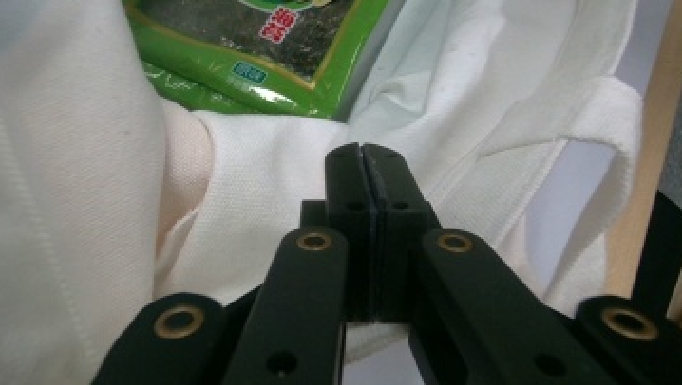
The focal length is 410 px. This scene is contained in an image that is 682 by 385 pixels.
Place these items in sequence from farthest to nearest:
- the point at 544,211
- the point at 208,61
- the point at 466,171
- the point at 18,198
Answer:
the point at 544,211, the point at 208,61, the point at 466,171, the point at 18,198

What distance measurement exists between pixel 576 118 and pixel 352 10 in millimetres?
117

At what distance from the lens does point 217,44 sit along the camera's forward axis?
0.16 meters

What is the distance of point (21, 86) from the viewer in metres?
0.09

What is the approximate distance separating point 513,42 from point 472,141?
0.163 feet

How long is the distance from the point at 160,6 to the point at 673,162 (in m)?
1.16

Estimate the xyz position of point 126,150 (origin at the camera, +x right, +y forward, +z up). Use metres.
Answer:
(-0.054, 0.102, 0.011)

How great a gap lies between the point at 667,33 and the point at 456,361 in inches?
11.18

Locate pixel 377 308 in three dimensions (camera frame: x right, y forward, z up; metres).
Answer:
(0.007, 0.083, -0.023)

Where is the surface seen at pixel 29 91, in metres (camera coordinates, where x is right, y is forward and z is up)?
(-0.067, 0.086, 0.022)

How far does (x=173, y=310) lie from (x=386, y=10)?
17.2cm

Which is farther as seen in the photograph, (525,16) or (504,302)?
(525,16)

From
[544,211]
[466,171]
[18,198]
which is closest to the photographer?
[18,198]

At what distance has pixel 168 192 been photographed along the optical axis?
0.375 feet

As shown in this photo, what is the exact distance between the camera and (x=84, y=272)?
0.295ft

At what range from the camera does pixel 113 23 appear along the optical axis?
10.2 cm

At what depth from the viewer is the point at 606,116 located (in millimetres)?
90

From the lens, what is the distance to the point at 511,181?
0.10 m

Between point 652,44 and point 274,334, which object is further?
point 652,44

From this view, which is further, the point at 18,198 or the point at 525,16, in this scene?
the point at 525,16

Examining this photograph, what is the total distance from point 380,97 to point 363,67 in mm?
26

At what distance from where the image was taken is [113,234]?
0.10 m

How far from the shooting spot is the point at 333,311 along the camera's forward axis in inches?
2.31
